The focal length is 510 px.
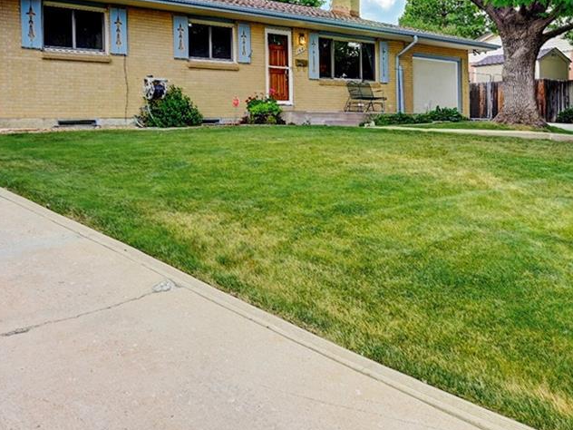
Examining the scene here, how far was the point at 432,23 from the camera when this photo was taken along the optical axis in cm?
3376

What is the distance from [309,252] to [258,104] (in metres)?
9.53

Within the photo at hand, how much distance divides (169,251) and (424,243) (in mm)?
1696

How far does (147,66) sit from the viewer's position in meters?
11.2

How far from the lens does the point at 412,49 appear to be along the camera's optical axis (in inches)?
652

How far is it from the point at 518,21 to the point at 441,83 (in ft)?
23.4

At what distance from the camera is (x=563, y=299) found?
9.50ft

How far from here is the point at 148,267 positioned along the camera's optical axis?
10.1 ft

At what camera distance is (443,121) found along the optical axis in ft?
49.2

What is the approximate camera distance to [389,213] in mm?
4148

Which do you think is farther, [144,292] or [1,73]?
[1,73]

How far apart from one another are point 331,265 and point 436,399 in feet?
4.13

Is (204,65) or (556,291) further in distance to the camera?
(204,65)

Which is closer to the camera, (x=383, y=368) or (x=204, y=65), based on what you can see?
(x=383, y=368)

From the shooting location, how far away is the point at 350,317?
2.61 m

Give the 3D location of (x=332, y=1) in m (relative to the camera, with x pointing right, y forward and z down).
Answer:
(1.61, 17.51, -7.79)

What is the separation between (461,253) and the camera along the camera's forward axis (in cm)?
345

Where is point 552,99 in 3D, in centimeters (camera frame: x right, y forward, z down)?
(1064, 2060, -487)

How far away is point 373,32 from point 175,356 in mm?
14512

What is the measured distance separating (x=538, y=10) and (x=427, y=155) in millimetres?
6492

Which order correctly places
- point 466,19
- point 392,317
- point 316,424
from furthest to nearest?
1. point 466,19
2. point 392,317
3. point 316,424

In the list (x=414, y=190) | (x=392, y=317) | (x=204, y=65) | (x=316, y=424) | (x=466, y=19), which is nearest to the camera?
(x=316, y=424)

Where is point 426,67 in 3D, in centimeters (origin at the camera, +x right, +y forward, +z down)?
(480, 1737, -526)
